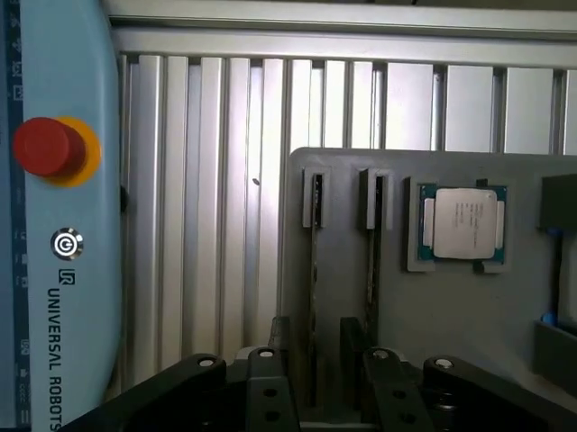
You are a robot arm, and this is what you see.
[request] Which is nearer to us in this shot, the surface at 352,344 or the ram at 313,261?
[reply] The surface at 352,344.
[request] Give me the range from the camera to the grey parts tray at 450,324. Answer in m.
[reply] Approximately 0.226 metres.
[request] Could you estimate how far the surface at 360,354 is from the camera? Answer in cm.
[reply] Approximately 11.3 centimetres.
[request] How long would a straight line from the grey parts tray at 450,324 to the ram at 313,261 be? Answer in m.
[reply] Approximately 0.101 metres.
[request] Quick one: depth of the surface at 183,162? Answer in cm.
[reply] Approximately 23.1 centimetres.
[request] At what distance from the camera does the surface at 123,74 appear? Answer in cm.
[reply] Approximately 22.9 centimetres.
